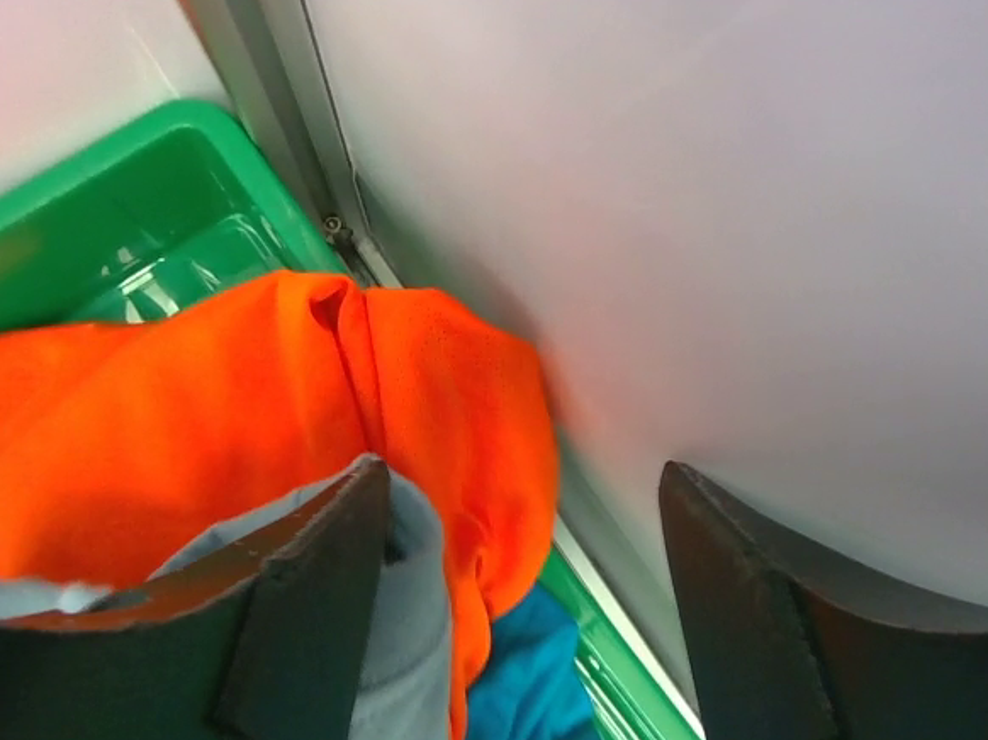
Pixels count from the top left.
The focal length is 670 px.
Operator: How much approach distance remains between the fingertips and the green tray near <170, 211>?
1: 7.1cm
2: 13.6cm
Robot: 2
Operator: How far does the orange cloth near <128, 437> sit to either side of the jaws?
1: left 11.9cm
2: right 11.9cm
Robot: 1
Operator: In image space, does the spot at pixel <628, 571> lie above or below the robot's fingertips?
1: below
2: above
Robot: 1
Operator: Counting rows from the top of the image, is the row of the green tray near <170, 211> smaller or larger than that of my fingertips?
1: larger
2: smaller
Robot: 2
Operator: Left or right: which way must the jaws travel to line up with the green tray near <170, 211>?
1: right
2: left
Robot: 2
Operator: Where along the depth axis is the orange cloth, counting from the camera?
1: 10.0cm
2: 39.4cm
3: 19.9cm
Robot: 3
